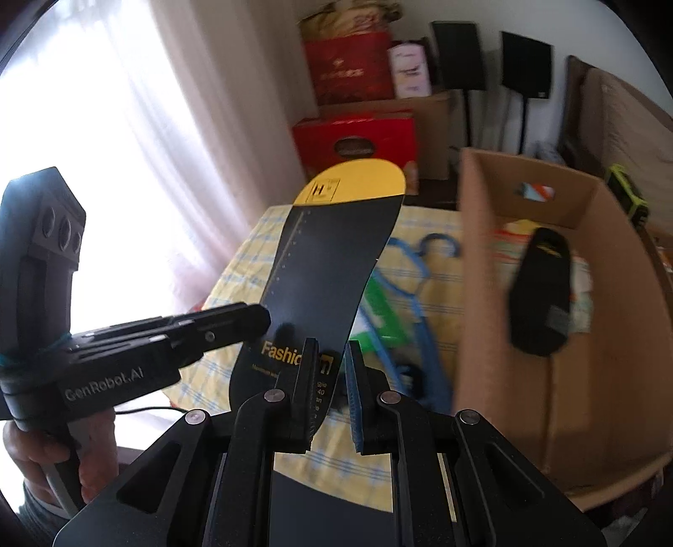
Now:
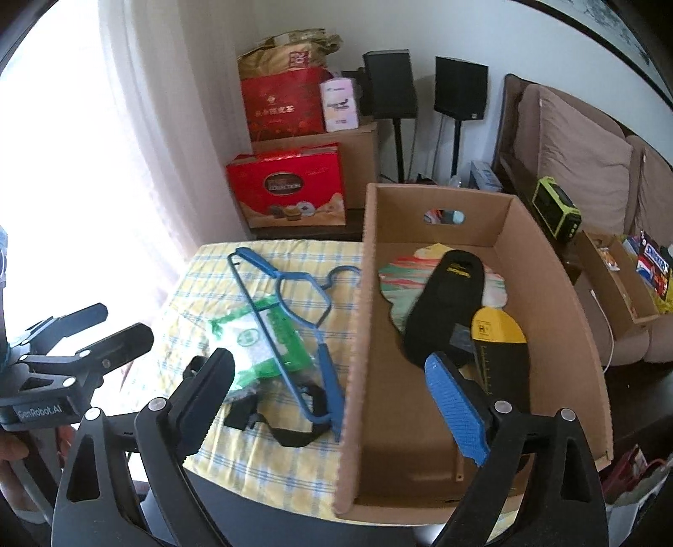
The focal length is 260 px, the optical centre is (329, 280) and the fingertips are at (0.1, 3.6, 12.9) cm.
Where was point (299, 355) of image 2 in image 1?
[396, 329]
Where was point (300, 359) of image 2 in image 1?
[397, 333]
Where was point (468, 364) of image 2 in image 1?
[561, 348]
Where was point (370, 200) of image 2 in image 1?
[471, 166]
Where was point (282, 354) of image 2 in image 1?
[379, 327]
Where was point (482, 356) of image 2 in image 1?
[573, 341]
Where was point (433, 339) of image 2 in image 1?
[530, 319]
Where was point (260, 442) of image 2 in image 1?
[346, 428]
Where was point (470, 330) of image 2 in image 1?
[563, 312]
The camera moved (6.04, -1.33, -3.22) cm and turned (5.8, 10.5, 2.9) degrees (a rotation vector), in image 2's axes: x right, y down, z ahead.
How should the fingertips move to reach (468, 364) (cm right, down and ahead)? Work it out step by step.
Same point in image 1: (561, 348)
Lens distortion: too large to triangulate
Depth ≈ 25.7 cm
Right of the camera ≈ 16.0 cm
Down from the camera ≈ 9.7 cm
Offset = (right, down, depth) - fingertips = (16.0, 9.7, 25.7) - (0.1, 3.6, 12.9) = (15.9, 6.1, 12.8) cm
If I closed now, would that point be between the fingertips? no
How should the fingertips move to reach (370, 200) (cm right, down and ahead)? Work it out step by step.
Same point in image 1: (471, 166)
Lens distortion: too large to triangulate
Depth ≈ 32.5 cm
Right of the camera ≈ 5.4 cm
Down from the camera ≈ -10.3 cm
Offset = (right, down, depth) - fingertips = (5.4, -10.3, 32.5) - (0.1, 3.6, 12.9) = (5.3, -13.9, 19.6) cm
If I closed now, would that point be between the fingertips? no
